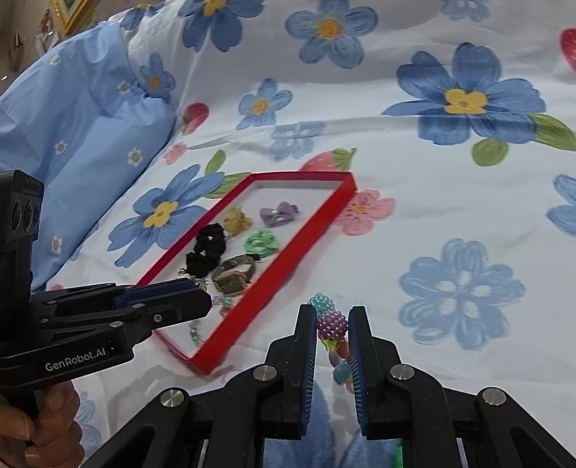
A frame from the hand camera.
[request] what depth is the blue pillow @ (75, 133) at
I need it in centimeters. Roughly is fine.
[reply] 75 cm
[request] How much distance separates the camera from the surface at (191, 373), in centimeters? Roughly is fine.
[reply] 26 cm
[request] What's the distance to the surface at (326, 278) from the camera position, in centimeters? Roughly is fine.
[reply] 30 cm
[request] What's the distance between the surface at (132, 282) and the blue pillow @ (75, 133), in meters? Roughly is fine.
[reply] 0.66 m
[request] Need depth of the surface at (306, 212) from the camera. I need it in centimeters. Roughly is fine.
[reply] 40 cm
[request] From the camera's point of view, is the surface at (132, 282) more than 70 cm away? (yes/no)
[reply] no
